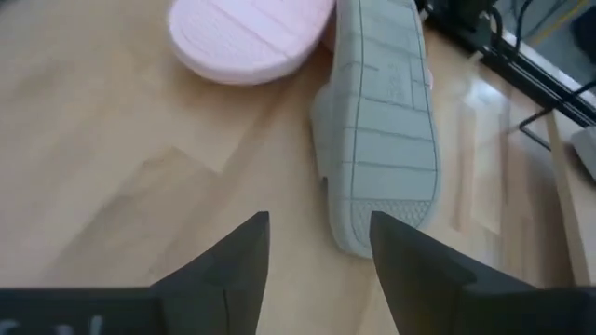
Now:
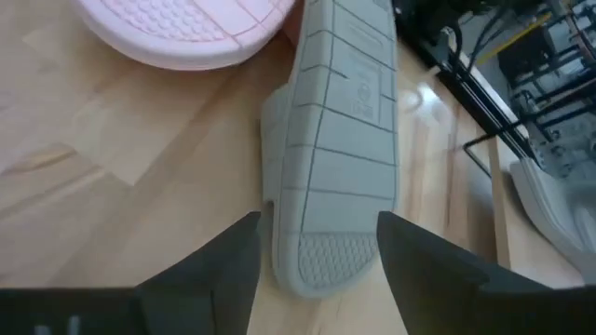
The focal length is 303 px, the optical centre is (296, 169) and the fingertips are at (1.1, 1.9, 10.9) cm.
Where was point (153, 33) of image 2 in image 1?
[222, 58]
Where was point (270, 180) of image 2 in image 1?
[322, 162]
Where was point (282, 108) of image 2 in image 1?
[326, 103]
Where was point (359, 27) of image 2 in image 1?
[386, 25]
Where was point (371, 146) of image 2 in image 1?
[407, 125]
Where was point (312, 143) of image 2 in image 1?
[353, 126]
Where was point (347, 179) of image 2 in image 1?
[388, 154]
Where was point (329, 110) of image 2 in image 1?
[365, 98]
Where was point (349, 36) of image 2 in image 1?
[377, 35]
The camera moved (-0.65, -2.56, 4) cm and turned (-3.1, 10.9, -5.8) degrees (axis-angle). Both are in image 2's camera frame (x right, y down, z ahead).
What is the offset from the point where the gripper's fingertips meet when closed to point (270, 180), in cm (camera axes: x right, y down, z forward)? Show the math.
In image 1: (322, 162)
Lens distortion: small
Corrected for the turn = (322, 162) rotated by (3.1, -10.9, 5.8) degrees = (266, 145)
Disparity in y = 145 - 180 = -35 px
Pixels from centre = 145 - 169 = -24 px
Depth = (focal length · move down - pixels from centre · move ahead) / disparity = (303 · (-2.56) - (-24) · 4) / (-35) = (-775.68 - (-96)) / (-35) = -679.68 / (-35) = 19.4 cm
Right of the camera = (x - centre x) · depth / focal length = (270 - 296) · 19.4 / 303 = -1.7 cm
Down from the camera = (y - centre y) · depth / focal length = (180 - 169) · 19.4 / 303 = 0.7 cm
From the fingertips = (right, down, depth) - fingertips = (-1.7, 0.7, 19.4) - (1.1, 1.9, 10.9) = (-2.8, -1.2, 8.5) cm
Between the fingers? no
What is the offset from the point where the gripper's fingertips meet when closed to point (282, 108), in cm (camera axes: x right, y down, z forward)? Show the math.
In image 1: (326, 103)
Lens distortion: small
Corrected for the turn = (326, 103) rotated by (3.1, -10.9, 5.8) degrees = (276, 86)
Disparity in y = 86 - 108 = -22 px
Pixels from centre = 86 - 169 = -83 px
Depth = (focal length · move down - pixels from centre · move ahead) / disparity = (303 · (-2.56) - (-83) · 4) / (-22) = (-775.68 - (-332)) / (-22) = -443.68 / (-22) = 20.2 cm
Right of the camera = (x - centre x) · depth / focal length = (282 - 296) · 20.2 / 303 = -0.9 cm
Down from the camera = (y - centre y) · depth / focal length = (108 - 169) · 20.2 / 303 = -4.1 cm
From the fingertips = (right, down, depth) - fingertips = (-0.9, -4.1, 20.2) - (1.1, 1.9, 10.9) = (-2.0, -6.0, 9.3) cm
Between the fingers? no
